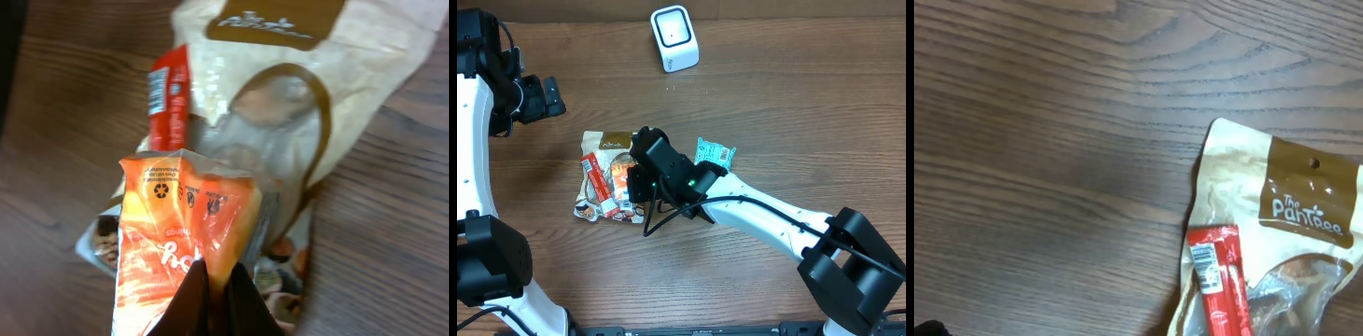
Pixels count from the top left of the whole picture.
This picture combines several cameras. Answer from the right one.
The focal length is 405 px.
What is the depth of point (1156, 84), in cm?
26.1
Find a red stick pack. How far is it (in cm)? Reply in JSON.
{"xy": [1221, 306], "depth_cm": 26.4}
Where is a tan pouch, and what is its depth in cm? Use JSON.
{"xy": [1307, 226], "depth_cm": 26.7}
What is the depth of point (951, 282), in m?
0.276
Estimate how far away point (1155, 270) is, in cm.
29.1
